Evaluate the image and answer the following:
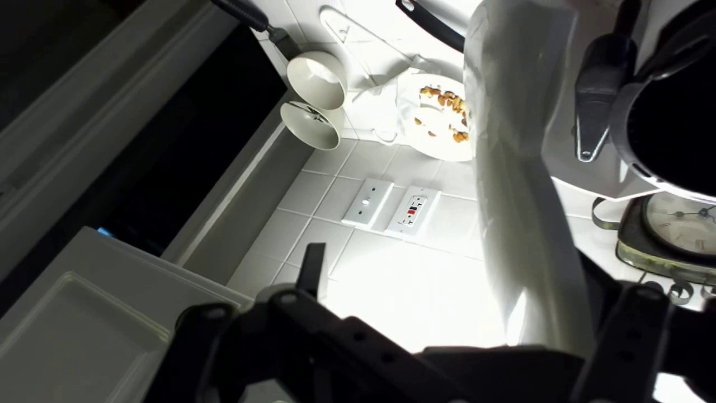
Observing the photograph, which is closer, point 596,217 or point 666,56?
point 666,56

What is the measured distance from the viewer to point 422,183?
2.678 ft

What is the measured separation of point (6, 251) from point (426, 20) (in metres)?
1.517

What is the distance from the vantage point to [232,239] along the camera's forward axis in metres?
0.915

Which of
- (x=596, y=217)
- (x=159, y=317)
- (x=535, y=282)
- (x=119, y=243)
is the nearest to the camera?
(x=535, y=282)

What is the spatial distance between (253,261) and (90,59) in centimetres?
154.9

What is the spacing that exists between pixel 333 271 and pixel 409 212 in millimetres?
181

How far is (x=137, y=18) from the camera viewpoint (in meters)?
1.946

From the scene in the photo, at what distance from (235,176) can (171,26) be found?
4.168 feet

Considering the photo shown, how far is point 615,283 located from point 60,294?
0.598m

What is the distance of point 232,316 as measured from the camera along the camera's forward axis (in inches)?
4.27

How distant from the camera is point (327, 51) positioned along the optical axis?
30.50 inches

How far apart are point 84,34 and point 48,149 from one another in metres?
1.580

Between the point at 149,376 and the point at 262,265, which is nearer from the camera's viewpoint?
the point at 149,376

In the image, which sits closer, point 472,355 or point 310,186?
point 472,355

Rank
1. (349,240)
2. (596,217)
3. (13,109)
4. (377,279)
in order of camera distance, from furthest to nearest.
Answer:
1. (13,109)
2. (349,240)
3. (377,279)
4. (596,217)

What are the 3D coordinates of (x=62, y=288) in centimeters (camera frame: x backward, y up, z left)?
(-51.7, -10.6, 37.5)

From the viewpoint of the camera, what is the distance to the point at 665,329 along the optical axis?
0.093 m

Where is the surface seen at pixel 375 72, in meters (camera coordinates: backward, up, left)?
(-0.757, 0.243, -0.028)

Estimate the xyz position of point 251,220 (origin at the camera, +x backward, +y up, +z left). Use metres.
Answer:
(-0.930, -0.037, 0.246)

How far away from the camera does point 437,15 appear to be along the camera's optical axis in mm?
602

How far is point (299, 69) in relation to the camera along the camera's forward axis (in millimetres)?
781

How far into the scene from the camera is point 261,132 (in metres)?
1.124
